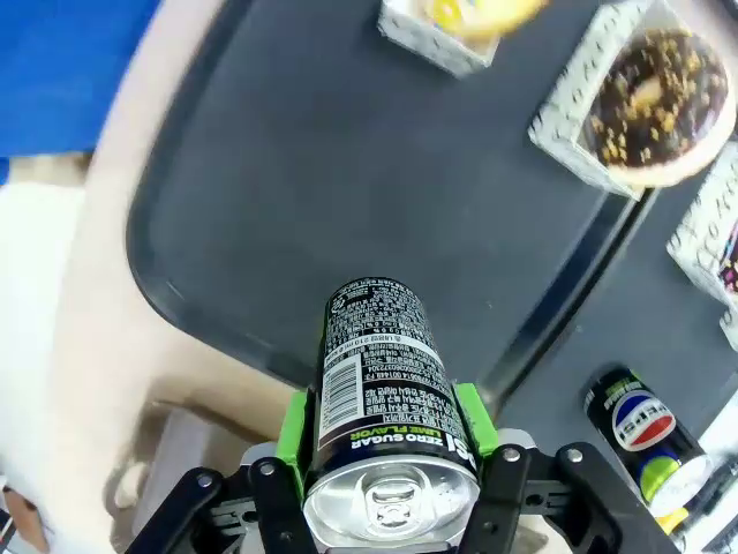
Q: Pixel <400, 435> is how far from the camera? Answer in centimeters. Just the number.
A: 9.8
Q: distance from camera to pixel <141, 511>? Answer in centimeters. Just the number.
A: 32.2
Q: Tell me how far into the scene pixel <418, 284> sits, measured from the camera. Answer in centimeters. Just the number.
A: 25.3
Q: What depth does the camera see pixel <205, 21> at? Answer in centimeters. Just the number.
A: 19.0
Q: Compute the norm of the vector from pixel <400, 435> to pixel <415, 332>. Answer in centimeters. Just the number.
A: 5.2
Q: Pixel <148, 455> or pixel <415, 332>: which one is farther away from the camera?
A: pixel <148, 455>
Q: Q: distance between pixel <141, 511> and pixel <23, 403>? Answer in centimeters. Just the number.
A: 15.5
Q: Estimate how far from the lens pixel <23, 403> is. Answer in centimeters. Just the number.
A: 28.5
